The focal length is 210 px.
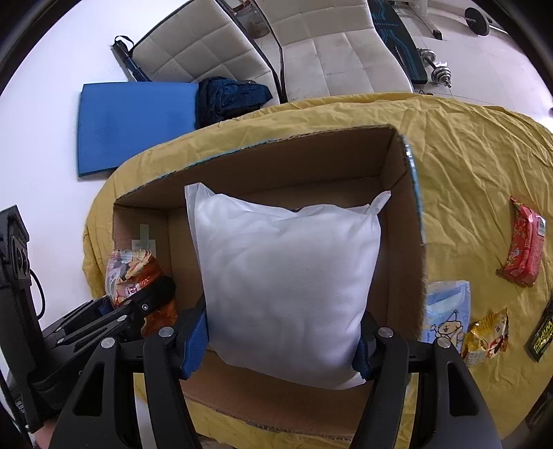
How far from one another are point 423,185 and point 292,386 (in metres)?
0.272

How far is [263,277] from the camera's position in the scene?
8.7cm

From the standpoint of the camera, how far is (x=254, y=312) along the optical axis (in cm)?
8.9

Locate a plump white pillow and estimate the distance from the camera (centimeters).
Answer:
[287,287], 8.4 centimeters

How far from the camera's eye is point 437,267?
184 mm

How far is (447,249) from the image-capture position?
0.179 metres

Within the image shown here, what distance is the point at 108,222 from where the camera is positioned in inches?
15.89

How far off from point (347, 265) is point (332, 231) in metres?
0.014

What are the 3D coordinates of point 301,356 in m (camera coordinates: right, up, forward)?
(0.012, -0.055, 0.084)

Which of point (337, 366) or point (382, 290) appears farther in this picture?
point (382, 290)

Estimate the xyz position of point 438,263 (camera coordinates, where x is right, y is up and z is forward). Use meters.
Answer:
(0.182, -0.033, 0.184)

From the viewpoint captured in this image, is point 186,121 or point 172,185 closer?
point 172,185

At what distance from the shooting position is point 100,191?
420mm

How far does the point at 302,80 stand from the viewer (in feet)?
1.819

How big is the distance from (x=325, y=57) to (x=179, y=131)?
1.823ft

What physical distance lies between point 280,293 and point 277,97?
695mm

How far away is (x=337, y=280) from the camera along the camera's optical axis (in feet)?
0.258

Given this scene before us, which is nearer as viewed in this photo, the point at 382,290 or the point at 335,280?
the point at 335,280
